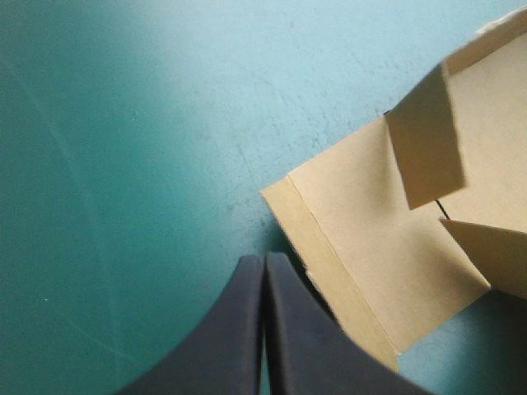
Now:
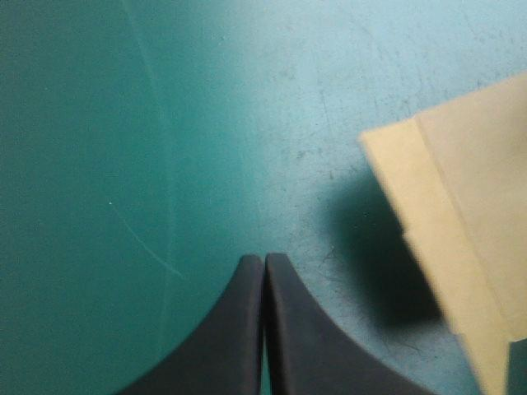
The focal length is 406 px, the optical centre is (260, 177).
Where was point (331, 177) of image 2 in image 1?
[262, 223]
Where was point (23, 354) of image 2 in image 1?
out of view
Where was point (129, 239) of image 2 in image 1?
[71, 331]
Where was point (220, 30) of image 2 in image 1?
[131, 106]
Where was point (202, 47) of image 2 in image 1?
[117, 125]
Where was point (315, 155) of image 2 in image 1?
[244, 206]
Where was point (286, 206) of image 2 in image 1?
[224, 261]
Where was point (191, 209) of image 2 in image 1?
[130, 286]
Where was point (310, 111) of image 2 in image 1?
[230, 165]
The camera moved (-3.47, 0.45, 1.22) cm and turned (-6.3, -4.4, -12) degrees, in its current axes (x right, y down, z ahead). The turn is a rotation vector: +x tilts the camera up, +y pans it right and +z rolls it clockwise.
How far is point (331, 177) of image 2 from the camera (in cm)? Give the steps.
Same point in image 1: (262, 223)
Lens distortion: small
Without the rotation = (262, 223) rotated by (6.3, 4.4, 12) degrees = (288, 181)
Parallax in x = 288 − 331 = -43 px
Pixels from centre = 288 − 260 = 28 px
Depth = (focal length × move right − pixels from centre × move ahead) / parallax = (406 × (-3.47) − 28 × 1.22) / (-43) = (-1408.82 − 34.16) / (-43) = -1442.98 / (-43) = 33.6 cm
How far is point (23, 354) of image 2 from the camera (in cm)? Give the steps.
Same point in image 1: out of view, so can't triangulate
Depth ≈ 30.9 cm
